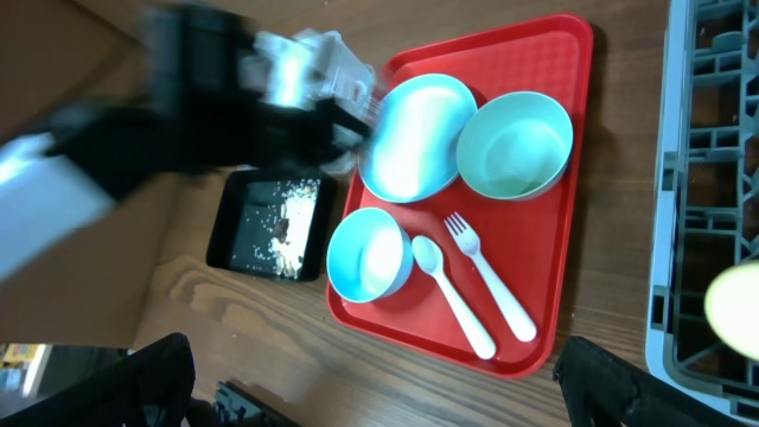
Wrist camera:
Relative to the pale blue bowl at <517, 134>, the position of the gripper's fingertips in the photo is lower.
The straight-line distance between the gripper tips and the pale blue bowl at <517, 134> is 40.4 cm.
